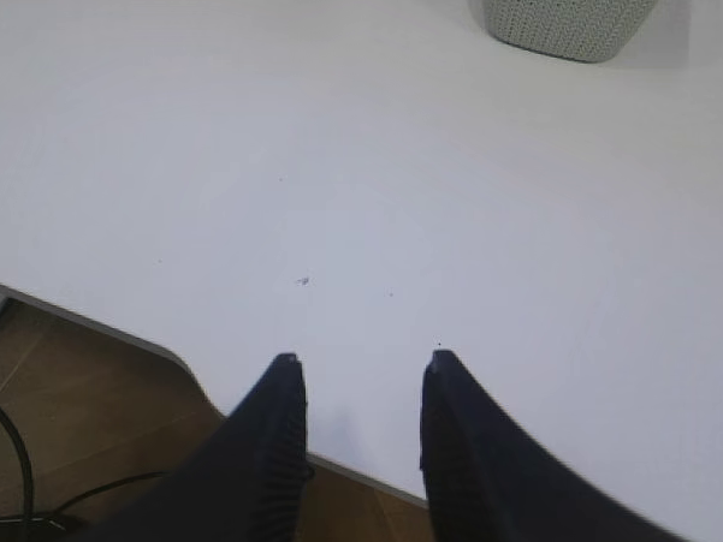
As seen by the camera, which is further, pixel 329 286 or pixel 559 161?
pixel 559 161

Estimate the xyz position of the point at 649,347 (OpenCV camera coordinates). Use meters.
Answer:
(0.179, 0.048, 0.372)

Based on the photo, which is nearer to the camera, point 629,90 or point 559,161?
point 559,161

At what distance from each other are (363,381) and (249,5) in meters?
0.373

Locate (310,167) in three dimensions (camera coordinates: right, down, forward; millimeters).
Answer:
(-37, -77, 434)

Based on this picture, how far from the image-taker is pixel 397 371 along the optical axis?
0.354 m

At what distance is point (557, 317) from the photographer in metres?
0.379

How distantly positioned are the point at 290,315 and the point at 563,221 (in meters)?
0.205

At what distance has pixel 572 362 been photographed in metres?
0.363

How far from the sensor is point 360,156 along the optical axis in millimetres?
443

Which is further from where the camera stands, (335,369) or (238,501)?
(335,369)

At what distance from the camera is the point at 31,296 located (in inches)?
14.50

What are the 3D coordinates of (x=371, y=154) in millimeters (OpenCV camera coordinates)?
(7, -89, 445)

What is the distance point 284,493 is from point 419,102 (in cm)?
42.7

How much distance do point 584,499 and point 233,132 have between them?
41.9cm

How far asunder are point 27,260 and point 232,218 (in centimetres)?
13.0

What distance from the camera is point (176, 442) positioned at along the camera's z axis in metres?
1.028

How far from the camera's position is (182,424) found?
1043 mm

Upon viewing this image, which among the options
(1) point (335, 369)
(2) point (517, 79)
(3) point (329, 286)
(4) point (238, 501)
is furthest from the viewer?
(2) point (517, 79)

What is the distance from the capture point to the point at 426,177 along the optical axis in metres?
0.436

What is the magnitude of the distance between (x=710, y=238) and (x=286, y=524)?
42.1cm

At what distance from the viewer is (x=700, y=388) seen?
0.359 metres

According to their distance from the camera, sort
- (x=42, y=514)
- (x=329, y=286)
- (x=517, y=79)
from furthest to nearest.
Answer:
(x=42, y=514) > (x=517, y=79) > (x=329, y=286)
